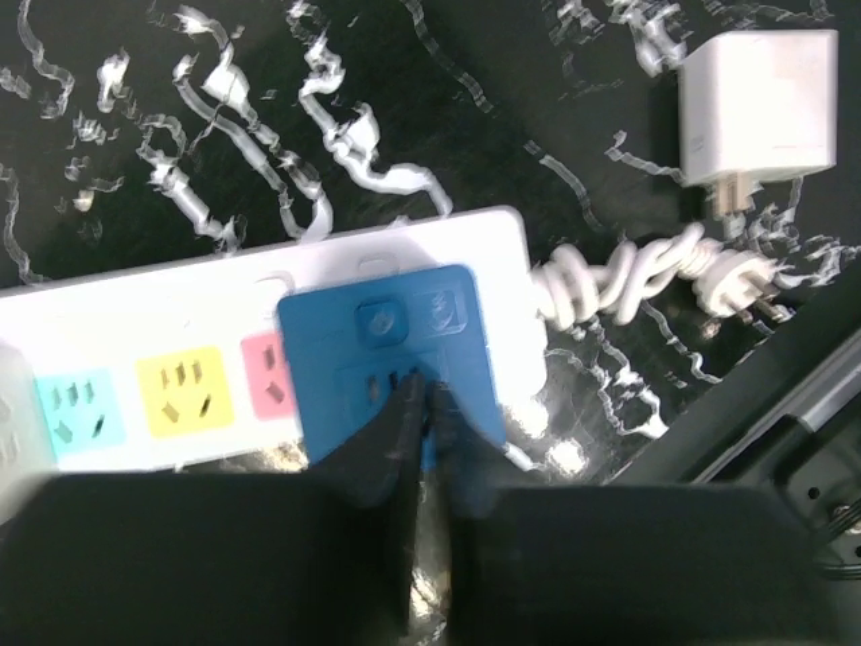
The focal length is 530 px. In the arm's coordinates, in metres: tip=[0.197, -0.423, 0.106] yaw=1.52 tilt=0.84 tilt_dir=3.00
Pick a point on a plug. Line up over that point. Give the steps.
Plug: at (758, 90)
Going straight down, the gripper lands at: (425, 395)
Gap right in the image ≈ 0.142 m
Gap up in the image ≈ 0.119 m
Image right, in the arm's axes = (cos(yaw), sin(yaw)) = (cos(1.52), sin(1.52)) = (0.051, 0.999)
Image up, in the arm's axes = (-sin(yaw), cos(yaw)) = (-0.999, 0.051)
Move = gap right × image right + gap up × image up = 0.142 × (0.051, 0.999) + 0.119 × (-0.999, 0.051) = (-0.112, 0.148) m
New position = tip + move = (0.197, -0.423) + (-0.112, 0.148) = (0.085, -0.275) m
Distance to move = √((-0.112)² + 0.148²) = 0.186 m
Lined up before the move (within 0.02 m)? 0.186 ≥ 0.02, so no
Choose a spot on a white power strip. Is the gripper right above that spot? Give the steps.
White power strip: at (156, 364)
Going straight down, the gripper lands at: (425, 395)
Gap right in the image ≈ -0.099 m
Gap up in the image ≈ 0.003 m
Image right, in the arm's axes = (cos(yaw), sin(yaw)) = (cos(1.52), sin(1.52)) = (0.051, 0.999)
Image up, in the arm's axes = (-sin(yaw), cos(yaw)) = (-0.999, 0.051)
Move = gap right × image right + gap up × image up = -0.099 × (0.051, 0.999) + 0.003 × (-0.999, 0.051) = (-0.008, -0.099) m
New position = tip + move = (0.197, -0.423) + (-0.008, -0.099) = (0.189, -0.522) m
Distance to move = √((-0.008)² + (-0.099)²) = 0.099 m
Lined up (within 0.02 m)? 0.099 ≥ 0.02, so no
